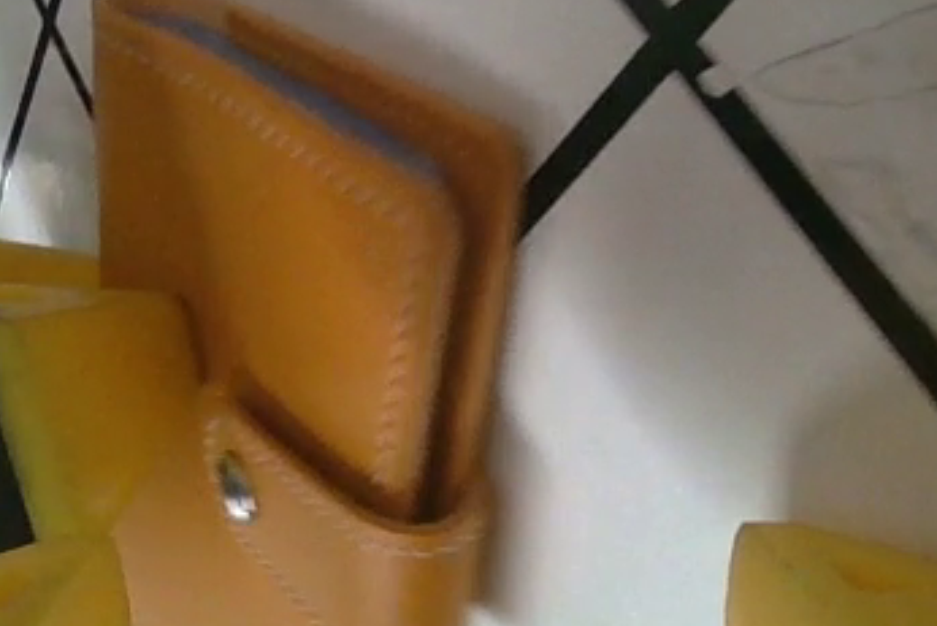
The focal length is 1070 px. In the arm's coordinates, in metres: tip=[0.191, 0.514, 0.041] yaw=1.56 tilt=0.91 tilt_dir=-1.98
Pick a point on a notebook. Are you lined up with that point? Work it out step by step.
Notebook: pixel (318, 342)
Spot straight below the gripper: (621, 495)
Error right in the image ≈ -0.031 m
Error up in the image ≈ 0.013 m
Image right, in the arm's axes = (cos(yaw), sin(yaw)) = (cos(1.56), sin(1.56)) = (0.011, 1.000)
Image up, in the arm's axes = (-sin(yaw), cos(yaw)) = (-1.000, 0.011)
Move = error right * image right + error up * image up = -0.031 * (0.011, 1.000) + 0.013 * (-1.000, 0.011) = (-0.013, -0.031) m
Goal = tip + move = (0.191, 0.514) + (-0.013, -0.031) = (0.178, 0.483) m
Length of the move = sqrt((-0.013)^2 + (-0.031)^2) = 0.034 m
Lined up (within 0.02 m)? 0.034 >= 0.02, so no
